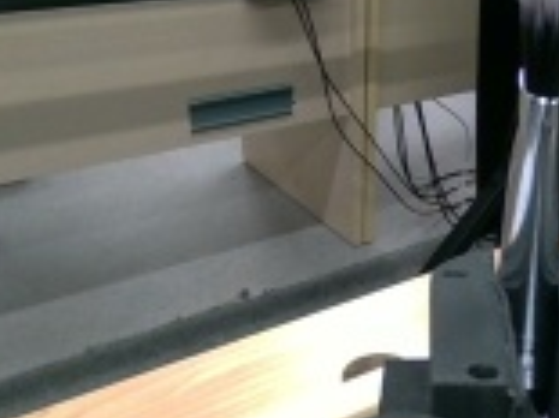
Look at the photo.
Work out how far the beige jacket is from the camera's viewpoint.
I can't spot any beige jacket.
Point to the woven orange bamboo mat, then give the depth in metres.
I can't find the woven orange bamboo mat in this picture.
